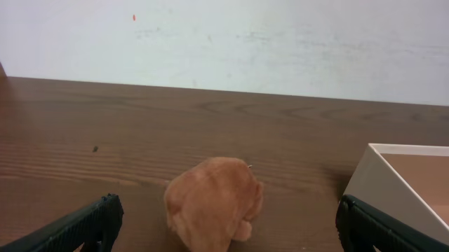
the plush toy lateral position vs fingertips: Left: 11 mm
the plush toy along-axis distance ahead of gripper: 92 mm
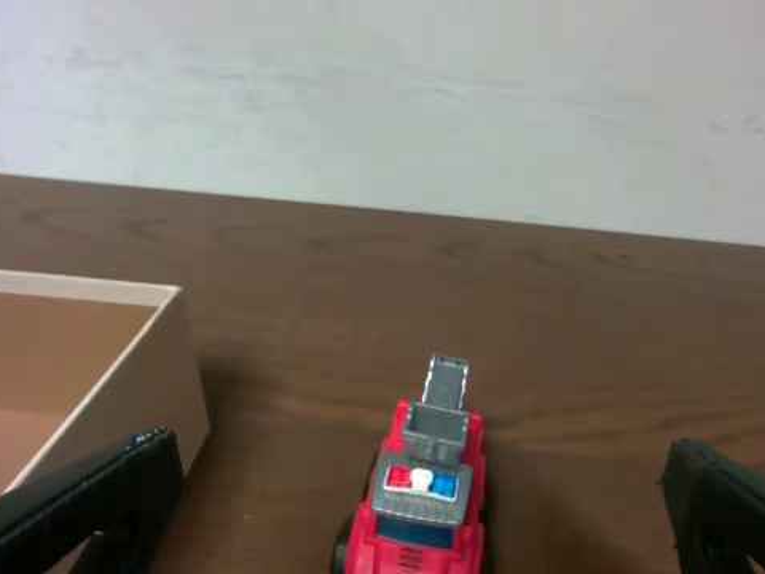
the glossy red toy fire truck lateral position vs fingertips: Left: 2 mm
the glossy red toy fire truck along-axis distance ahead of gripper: 78 mm
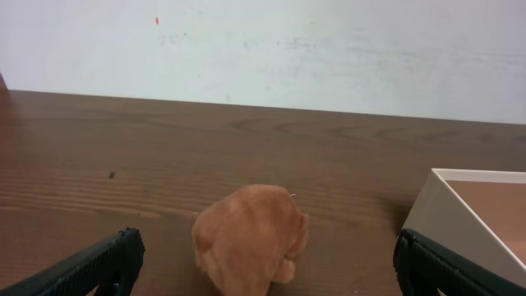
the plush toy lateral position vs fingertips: Left: 11 mm
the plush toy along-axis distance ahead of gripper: 92 mm
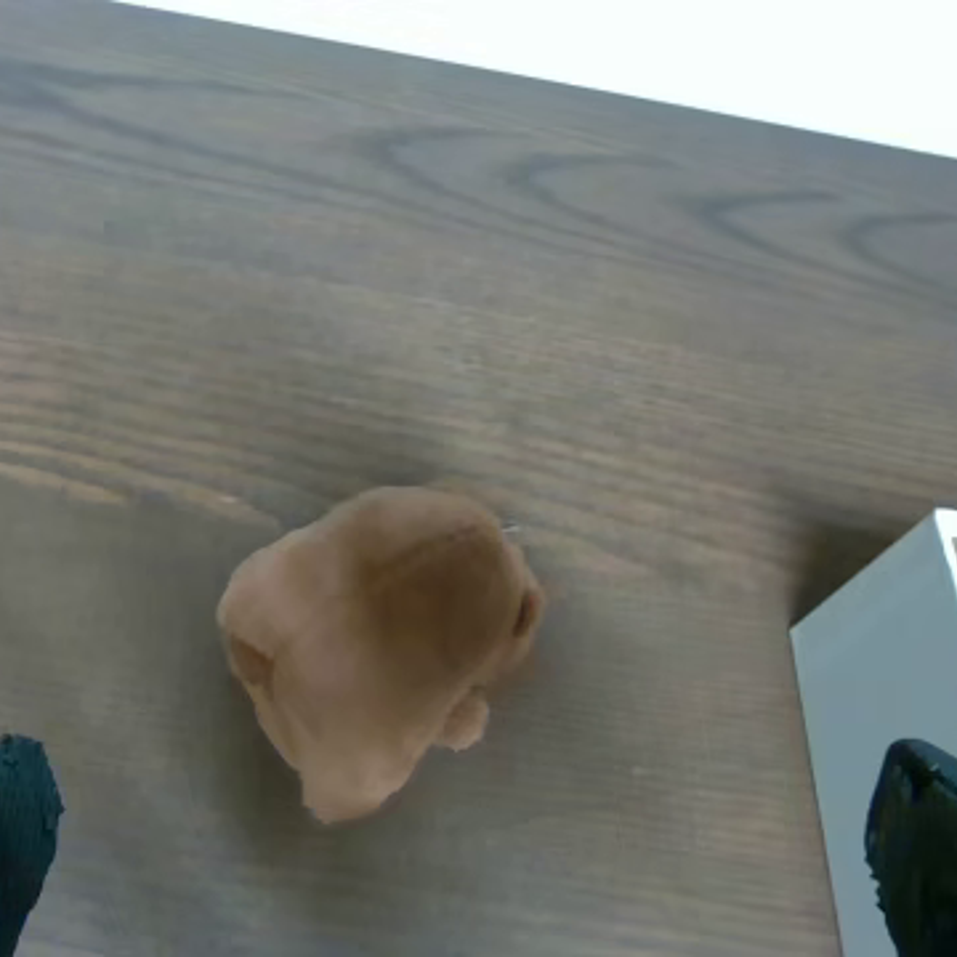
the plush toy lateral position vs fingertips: Left: 19 mm
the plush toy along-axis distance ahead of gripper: 143 mm
